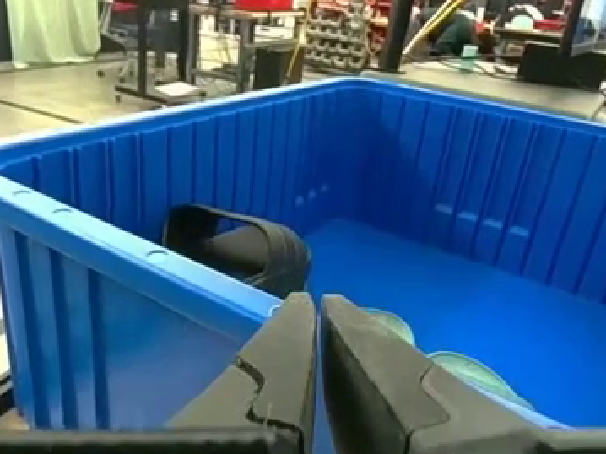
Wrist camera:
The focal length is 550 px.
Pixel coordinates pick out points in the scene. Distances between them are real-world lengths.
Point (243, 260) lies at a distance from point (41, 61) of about 612.2 centimetres.
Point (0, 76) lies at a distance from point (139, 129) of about 587.8 centimetres.
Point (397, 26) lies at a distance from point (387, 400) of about 125.6 centimetres.
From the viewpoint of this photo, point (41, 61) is 559.0 centimetres away.
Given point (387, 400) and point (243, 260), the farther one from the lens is point (243, 260).
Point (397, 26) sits 121.6 centimetres from the camera.
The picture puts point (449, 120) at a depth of 65.4 centimetres.
